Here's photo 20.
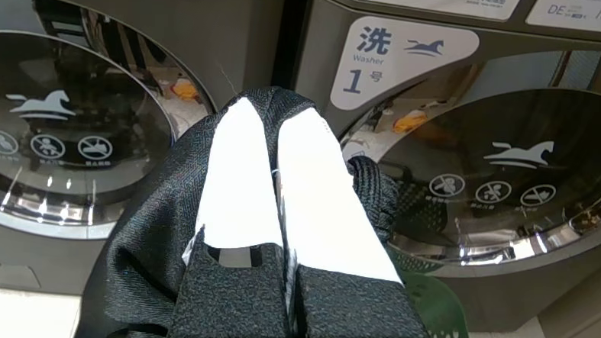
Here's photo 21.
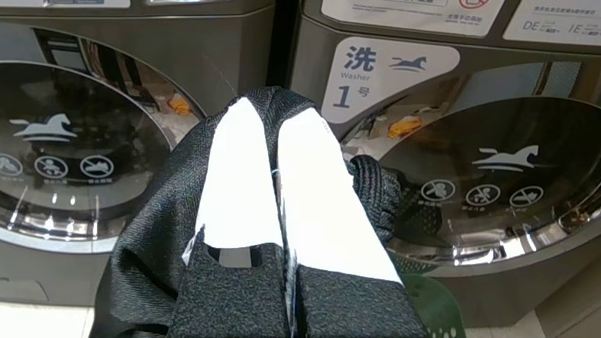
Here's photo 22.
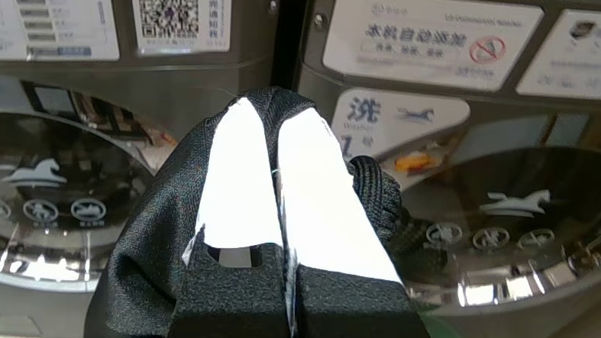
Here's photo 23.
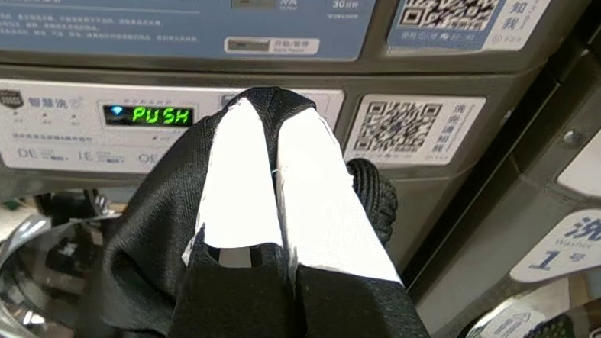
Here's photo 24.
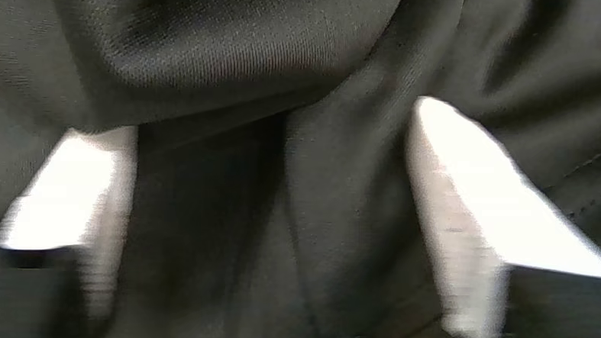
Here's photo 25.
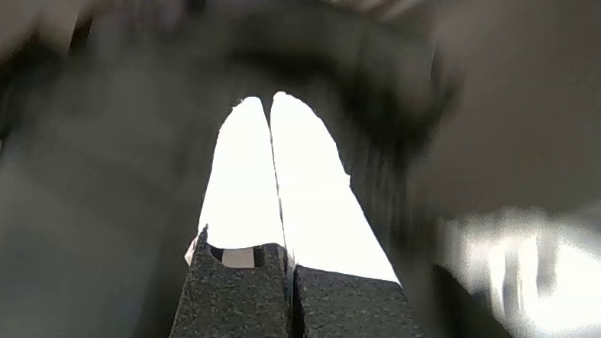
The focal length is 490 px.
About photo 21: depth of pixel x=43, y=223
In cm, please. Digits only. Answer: 87.6
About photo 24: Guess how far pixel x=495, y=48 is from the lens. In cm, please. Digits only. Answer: 9.0
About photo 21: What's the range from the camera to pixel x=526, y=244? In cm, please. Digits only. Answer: 98.8
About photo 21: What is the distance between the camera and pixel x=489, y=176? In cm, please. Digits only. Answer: 84.0
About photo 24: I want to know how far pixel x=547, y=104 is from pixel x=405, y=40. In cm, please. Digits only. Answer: 2.9
